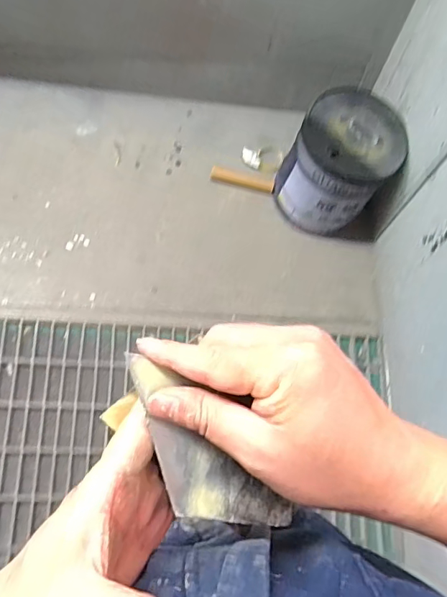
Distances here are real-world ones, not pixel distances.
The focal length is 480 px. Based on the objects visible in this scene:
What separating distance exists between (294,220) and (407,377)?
52.8 centimetres

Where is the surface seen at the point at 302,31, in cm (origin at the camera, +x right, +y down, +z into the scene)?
(20.9, -70.4, 126.1)

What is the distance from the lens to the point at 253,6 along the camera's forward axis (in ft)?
3.963

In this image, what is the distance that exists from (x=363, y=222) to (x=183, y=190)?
0.529m

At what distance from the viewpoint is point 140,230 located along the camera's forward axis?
1.353 meters

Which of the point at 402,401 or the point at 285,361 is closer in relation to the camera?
the point at 285,361

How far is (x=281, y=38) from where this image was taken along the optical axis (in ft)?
4.193

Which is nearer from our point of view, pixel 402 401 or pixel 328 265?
pixel 402 401

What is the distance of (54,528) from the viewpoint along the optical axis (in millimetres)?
216

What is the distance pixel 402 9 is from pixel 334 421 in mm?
1306

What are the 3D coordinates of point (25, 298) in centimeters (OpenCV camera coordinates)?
(-52.5, 0.1, 126.8)

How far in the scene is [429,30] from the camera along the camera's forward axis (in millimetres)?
1060

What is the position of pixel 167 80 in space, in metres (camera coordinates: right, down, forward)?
(-0.167, -0.655, 1.436)

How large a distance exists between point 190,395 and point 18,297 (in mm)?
1162

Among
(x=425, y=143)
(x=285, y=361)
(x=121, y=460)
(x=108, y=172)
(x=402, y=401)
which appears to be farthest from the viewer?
(x=108, y=172)

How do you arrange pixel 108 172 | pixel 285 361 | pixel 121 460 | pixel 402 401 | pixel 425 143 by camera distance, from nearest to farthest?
pixel 285 361, pixel 121 460, pixel 425 143, pixel 402 401, pixel 108 172

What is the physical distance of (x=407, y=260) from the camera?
3.892ft

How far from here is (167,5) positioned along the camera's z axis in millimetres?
1223

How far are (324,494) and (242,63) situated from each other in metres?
1.381

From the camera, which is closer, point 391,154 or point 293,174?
point 391,154

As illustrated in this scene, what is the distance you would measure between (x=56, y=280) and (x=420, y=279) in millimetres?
929

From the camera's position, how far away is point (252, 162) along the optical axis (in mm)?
1433

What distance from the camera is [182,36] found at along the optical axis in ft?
4.239
